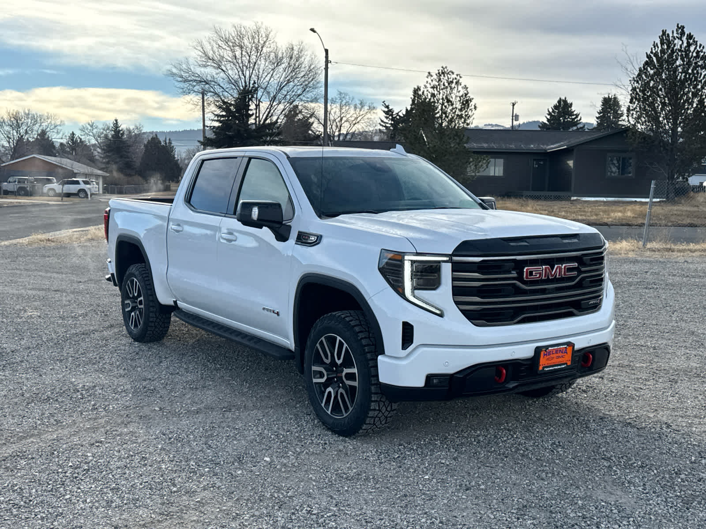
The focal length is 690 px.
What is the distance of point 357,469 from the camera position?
4066 mm

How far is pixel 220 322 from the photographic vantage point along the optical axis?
5.88m

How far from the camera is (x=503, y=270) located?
412 centimetres

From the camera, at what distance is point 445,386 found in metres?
4.06

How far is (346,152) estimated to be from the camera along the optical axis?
582 cm

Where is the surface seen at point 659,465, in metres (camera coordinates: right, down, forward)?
(1.84, 1.21, 4.11)

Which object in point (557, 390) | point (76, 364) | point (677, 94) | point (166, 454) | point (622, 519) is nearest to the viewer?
point (622, 519)

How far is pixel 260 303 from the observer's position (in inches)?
205

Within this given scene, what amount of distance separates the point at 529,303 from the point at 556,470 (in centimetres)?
100

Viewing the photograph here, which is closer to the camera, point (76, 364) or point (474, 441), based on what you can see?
point (474, 441)

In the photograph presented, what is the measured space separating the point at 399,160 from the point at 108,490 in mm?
3556

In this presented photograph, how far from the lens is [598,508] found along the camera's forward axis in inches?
141

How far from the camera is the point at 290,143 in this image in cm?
5453

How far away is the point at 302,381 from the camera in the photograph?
19.2 feet

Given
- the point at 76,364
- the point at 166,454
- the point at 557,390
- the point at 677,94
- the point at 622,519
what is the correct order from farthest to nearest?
the point at 677,94, the point at 76,364, the point at 557,390, the point at 166,454, the point at 622,519

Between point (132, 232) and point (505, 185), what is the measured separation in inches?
1464

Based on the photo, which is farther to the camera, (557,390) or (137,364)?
(137,364)

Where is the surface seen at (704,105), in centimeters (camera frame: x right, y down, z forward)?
(1900, -860, 3706)

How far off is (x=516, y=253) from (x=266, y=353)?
2.06m

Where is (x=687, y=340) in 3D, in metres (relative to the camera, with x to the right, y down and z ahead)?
(3.55, 0.81, 7.28)

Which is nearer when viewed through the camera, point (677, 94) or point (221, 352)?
point (221, 352)

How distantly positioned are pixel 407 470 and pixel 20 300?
7.55m

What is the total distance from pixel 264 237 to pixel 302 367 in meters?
1.00
